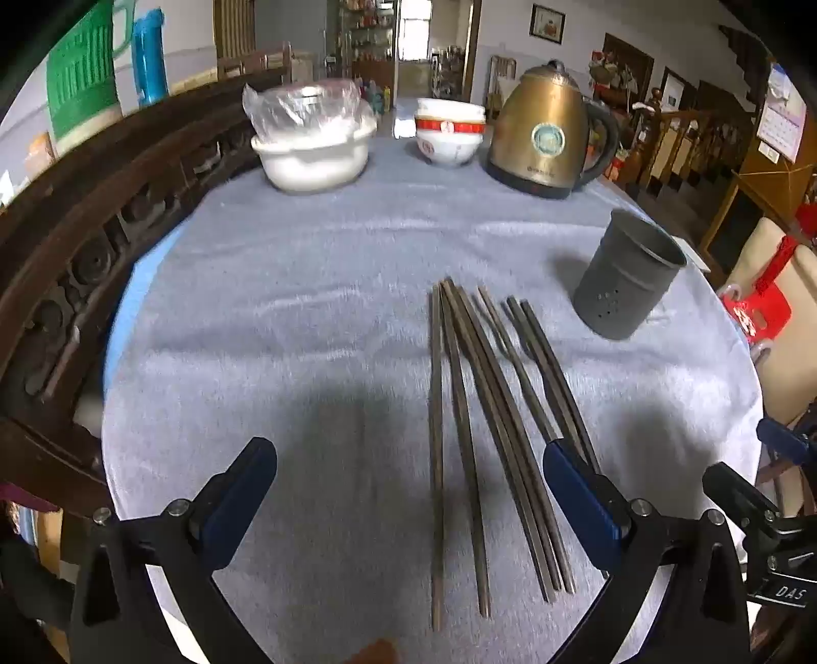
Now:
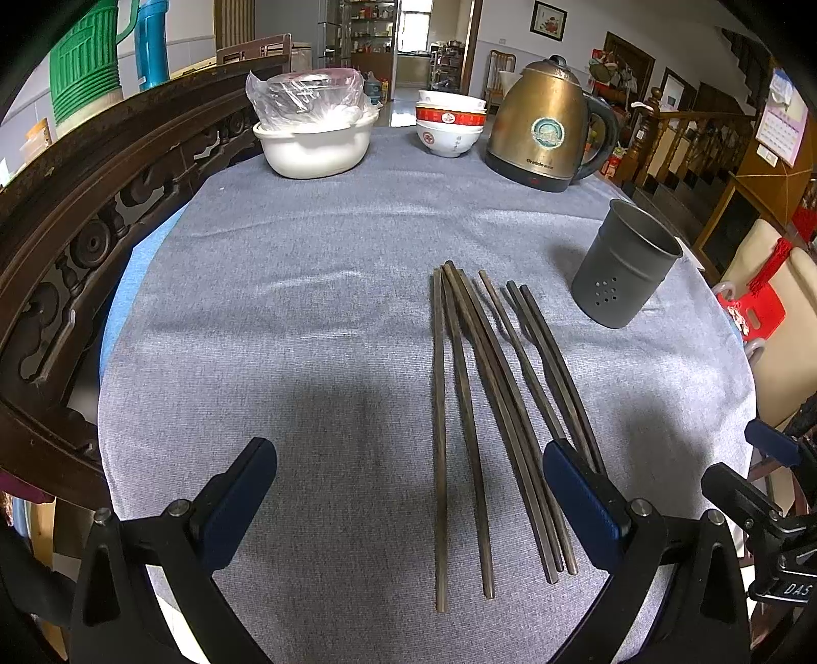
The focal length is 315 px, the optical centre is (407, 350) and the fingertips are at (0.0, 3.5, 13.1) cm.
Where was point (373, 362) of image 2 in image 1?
[370, 383]
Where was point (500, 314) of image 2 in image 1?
[500, 331]
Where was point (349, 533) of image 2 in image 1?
[346, 556]
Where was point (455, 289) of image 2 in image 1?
[453, 307]
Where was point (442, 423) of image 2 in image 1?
[440, 446]
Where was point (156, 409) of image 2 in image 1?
[159, 429]
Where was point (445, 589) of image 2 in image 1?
[440, 609]
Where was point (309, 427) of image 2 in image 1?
[306, 449]
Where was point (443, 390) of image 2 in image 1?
[441, 412]
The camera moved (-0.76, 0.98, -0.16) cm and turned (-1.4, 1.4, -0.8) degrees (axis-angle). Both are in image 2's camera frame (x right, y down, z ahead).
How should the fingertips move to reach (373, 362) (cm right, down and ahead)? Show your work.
Same point in image 1: (370, 383)
Lens distortion: small
Without the rotation = (370, 383) rotated by (1.4, -1.4, 0.8) degrees = (362, 375)
Shift in y = 375 - 362 = 13 px
Pixels from centre = 375 - 350 = 25 px
Depth = (focal length · move down - pixels from centre · move ahead) / shift = (315 · 0.98 - 25 · (-0.16)) / 13 = (308.7 - (-4)) / 13 = 312.7 / 13 = 24.1 cm
Right of the camera = (x - centre x) · depth / focal length = (373 - 407) · 24.1 / 315 = -2.6 cm
Down from the camera = (y - centre y) · depth / focal length = (362 - 350) · 24.1 / 315 = 0.9 cm
From the fingertips = (right, down, depth) - fingertips = (-2.6, 0.9, 24.1) - (0.0, 3.5, 13.1) = (-2.6, -2.6, 11.0) cm
Would the fingertips close on that exact spot? no
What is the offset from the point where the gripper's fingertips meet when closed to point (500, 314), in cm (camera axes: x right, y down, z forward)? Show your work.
Same point in image 1: (500, 331)
Lens distortion: too large to triangulate
Depth ≈ 25.6 cm
Right of the camera ≈ 7.9 cm
Down from the camera ≈ -3.1 cm
From the fingertips = (right, down, depth) - fingertips = (7.9, -3.1, 25.6) - (0.0, 3.5, 13.1) = (7.9, -6.6, 12.5) cm
Would the fingertips close on that exact spot? no
